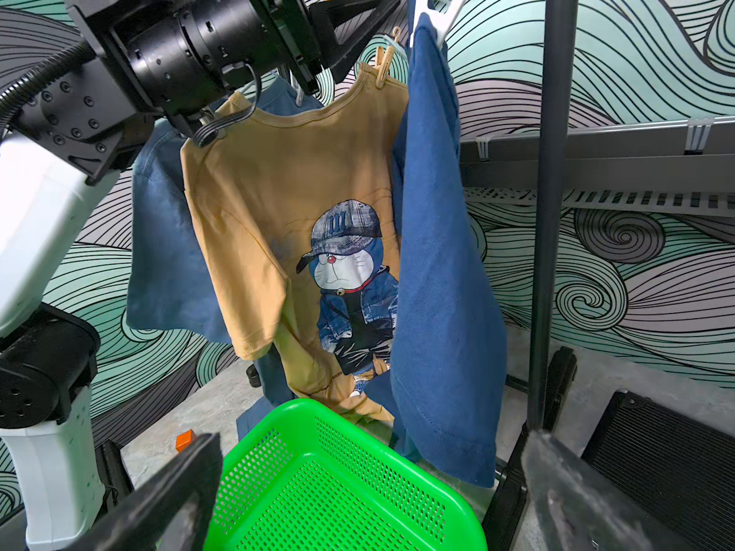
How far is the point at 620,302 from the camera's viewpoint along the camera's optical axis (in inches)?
22.21

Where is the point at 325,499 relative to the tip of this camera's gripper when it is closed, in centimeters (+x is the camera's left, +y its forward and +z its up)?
(6.8, 39.9, -28.2)

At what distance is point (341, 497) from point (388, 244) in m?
0.393

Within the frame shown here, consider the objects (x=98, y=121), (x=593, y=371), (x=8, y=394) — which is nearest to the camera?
(x=98, y=121)

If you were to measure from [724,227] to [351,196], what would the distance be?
52.5 centimetres

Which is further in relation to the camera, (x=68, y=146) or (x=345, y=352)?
(x=345, y=352)

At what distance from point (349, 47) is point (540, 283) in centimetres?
28.9

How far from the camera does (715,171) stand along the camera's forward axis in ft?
0.990

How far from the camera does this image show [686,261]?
472 mm

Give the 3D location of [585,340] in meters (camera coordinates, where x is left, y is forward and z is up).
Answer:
(-0.444, 0.635, -0.125)

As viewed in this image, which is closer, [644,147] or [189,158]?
[189,158]

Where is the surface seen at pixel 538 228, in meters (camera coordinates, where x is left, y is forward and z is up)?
(-0.174, 0.316, 0.045)

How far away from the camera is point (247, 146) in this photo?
1.231 ft

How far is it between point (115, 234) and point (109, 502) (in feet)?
1.583

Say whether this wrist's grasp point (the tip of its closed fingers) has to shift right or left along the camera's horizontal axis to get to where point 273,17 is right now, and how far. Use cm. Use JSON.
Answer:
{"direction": "left", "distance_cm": 6.4}

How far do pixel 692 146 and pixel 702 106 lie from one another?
52mm

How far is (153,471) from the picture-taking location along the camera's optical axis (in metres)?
0.616

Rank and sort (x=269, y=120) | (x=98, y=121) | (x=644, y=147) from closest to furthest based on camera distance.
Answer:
(x=98, y=121)
(x=269, y=120)
(x=644, y=147)

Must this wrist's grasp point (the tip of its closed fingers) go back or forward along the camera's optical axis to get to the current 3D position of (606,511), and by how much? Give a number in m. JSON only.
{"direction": "back", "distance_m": 0.031}

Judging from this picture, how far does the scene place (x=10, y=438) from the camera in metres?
0.289

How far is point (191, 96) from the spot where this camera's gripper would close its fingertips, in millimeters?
258

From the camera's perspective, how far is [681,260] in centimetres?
47.6

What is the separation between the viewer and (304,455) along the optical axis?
22.05 inches

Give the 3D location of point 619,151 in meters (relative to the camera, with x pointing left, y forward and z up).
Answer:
(-0.353, 0.433, 0.162)

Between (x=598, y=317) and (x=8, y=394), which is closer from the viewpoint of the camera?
(x=8, y=394)

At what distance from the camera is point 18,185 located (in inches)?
8.62

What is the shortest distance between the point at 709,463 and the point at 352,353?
50.5 centimetres
